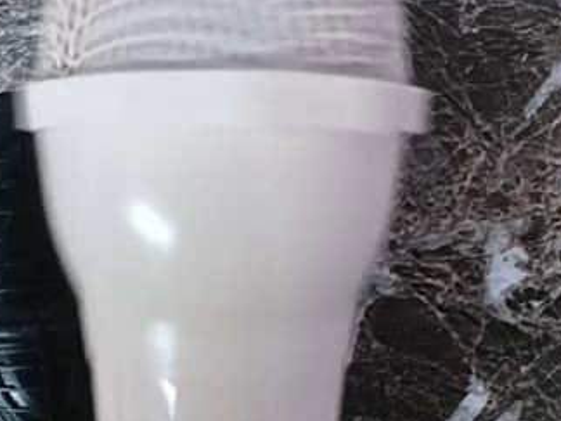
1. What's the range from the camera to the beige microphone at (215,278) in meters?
0.06 metres
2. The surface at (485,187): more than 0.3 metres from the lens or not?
no
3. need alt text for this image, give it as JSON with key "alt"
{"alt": "Close-up of a glossy off-white microphone-like object in front of a dark marbled surface"}
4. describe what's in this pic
A close-up of a glossy off-white object that looks like a microphone, with a ribbed or mesh top and a raised band, against a dark marbled surface.
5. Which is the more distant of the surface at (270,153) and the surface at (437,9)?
the surface at (437,9)
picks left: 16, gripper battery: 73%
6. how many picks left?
There are 16 picks left.
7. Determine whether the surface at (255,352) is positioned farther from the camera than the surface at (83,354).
no
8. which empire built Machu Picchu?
The Inca Empire
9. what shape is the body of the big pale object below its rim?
It's round and tapers to a narrower section toward the bottom.
